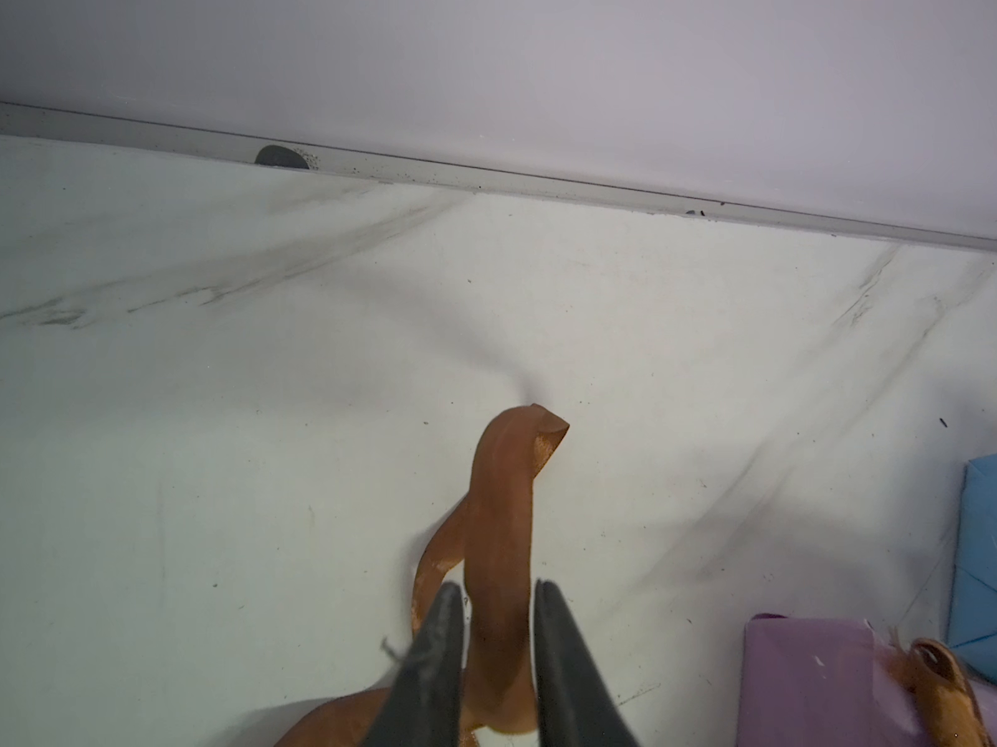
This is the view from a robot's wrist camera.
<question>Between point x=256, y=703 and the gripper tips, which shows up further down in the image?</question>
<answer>In the image, point x=256, y=703 appears further down.</answer>
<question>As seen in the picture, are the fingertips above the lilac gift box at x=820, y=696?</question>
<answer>Yes.</answer>
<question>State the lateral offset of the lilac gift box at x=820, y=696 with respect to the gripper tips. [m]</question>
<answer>Roughly 0.132 meters right for the lilac gift box at x=820, y=696.</answer>
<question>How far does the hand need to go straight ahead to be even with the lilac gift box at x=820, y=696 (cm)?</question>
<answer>Something like 3.7 centimeters.</answer>
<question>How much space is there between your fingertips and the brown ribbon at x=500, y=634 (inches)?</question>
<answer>Distance is 0.5 inches.</answer>
